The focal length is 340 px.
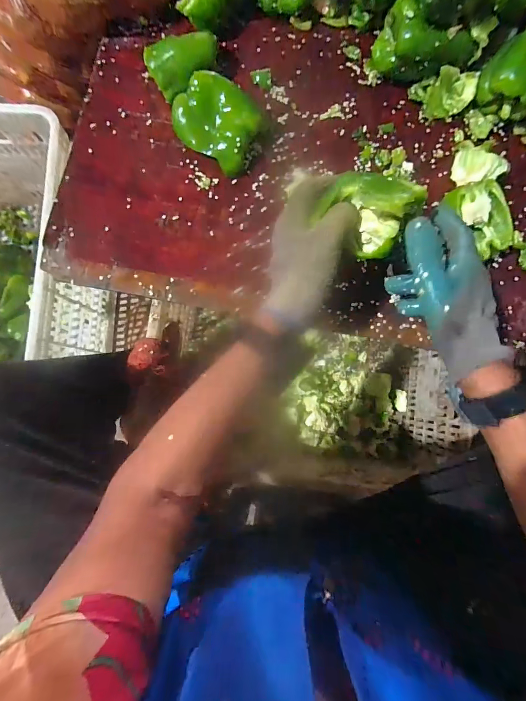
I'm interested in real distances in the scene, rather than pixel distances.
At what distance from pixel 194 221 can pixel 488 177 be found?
37.4 centimetres

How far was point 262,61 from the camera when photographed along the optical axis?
1.567ft

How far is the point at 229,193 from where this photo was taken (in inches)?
17.93

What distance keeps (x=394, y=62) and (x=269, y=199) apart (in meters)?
0.234

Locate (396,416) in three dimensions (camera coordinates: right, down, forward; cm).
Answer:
(28.9, 14.3, 74.1)

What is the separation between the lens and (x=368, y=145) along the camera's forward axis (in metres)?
0.462

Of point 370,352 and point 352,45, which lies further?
point 370,352

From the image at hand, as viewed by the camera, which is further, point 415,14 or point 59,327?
point 59,327

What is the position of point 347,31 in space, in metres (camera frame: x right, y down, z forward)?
(0.119, -0.450, 0.477)

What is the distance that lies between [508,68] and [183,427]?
546 millimetres

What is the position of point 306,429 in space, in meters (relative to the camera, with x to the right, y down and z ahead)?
(0.083, 0.154, 0.664)

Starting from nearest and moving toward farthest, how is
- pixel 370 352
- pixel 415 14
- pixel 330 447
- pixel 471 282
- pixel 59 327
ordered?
pixel 471 282 → pixel 415 14 → pixel 59 327 → pixel 330 447 → pixel 370 352

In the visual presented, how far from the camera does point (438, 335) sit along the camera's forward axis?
296 millimetres

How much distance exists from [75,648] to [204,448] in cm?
14.8

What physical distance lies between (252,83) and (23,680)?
2.014 ft

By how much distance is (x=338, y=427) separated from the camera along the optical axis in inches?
28.03

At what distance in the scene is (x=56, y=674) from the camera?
15.5 cm

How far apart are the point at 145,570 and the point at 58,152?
2.047 ft

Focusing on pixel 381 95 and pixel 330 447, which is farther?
pixel 330 447

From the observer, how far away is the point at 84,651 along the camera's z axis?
16.5 centimetres

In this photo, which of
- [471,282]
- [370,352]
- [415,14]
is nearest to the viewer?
[471,282]

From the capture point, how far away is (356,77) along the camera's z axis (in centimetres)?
47.7

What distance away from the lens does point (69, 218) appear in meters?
0.444
